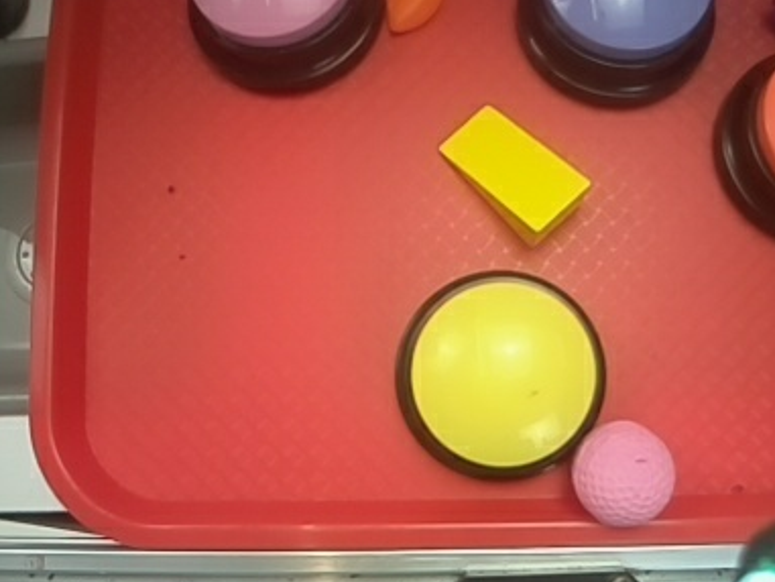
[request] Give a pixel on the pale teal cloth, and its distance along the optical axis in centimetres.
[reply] I can't find the pale teal cloth in this picture.
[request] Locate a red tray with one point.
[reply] column 232, row 300
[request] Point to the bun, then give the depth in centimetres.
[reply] I can't tell, because I don't see any bun.
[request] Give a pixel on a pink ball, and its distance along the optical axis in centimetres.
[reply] column 625, row 471, 25.9 centimetres
